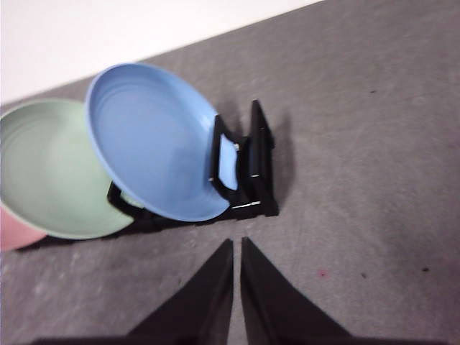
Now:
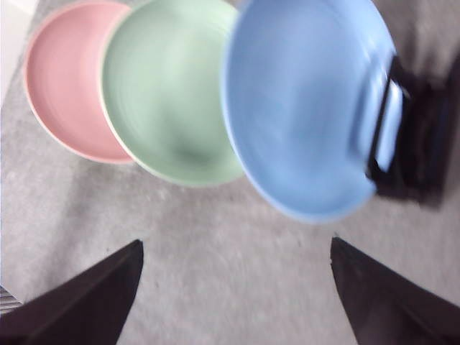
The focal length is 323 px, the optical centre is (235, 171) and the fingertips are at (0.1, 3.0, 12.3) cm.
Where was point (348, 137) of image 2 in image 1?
[203, 177]
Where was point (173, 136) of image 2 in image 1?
[66, 211]
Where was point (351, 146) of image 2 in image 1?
[206, 181]
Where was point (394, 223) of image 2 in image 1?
[251, 234]
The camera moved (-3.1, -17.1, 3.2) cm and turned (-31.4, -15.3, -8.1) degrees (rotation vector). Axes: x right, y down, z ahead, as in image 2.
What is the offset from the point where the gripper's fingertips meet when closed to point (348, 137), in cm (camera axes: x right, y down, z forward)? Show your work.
Same point in image 1: (203, 177)
Lens distortion: small
Corrected for the turn = (203, 177) rotated by (31.4, 15.3, 8.1) degrees = (308, -18)
Disparity in y = -18 - 137 = -155 px
Pixels from centre = -18 - 171 = -189 px
Depth = (focal length * move down - pixels from centre * move ahead) / disparity = (323 * (-17.1) - (-189) * 3.2) / (-155) = (-5523.3 - (-604.8)) / (-155) = -4918.5 / (-155) = 31.7 cm
Right of the camera = (x - centre x) * depth / focal length = (348 - 235) * 31.7 / 323 = 11.1 cm
Down from the camera = (y - centre y) * depth / focal length = (137 - 171) * 31.7 / 323 = -3.3 cm
Offset = (right, down, depth) - fingertips = (11.1, -3.3, 31.7) - (0.1, 3.0, 12.3) = (11.0, -6.3, 19.4) cm
Between the fingers? no
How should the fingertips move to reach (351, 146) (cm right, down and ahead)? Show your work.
Same point in image 1: (206, 181)
Lens distortion: small
Corrected for the turn = (206, 181) rotated by (31.4, 15.3, 8.1) degrees = (310, -13)
Disparity in y = -13 - 146 = -159 px
Pixels from centre = -13 - 171 = -184 px
Depth = (focal length * move down - pixels from centre * move ahead) / disparity = (323 * (-17.1) - (-184) * 3.2) / (-159) = (-5523.3 - (-588.8)) / (-159) = -4934.5 / (-159) = 31.0 cm
Right of the camera = (x - centre x) * depth / focal length = (351 - 235) * 31.0 / 323 = 11.1 cm
Down from the camera = (y - centre y) * depth / focal length = (146 - 171) * 31.0 / 323 = -2.4 cm
Offset = (right, down, depth) - fingertips = (11.1, -2.4, 31.0) - (0.1, 3.0, 12.3) = (11.0, -5.4, 18.7) cm
Between the fingers? no
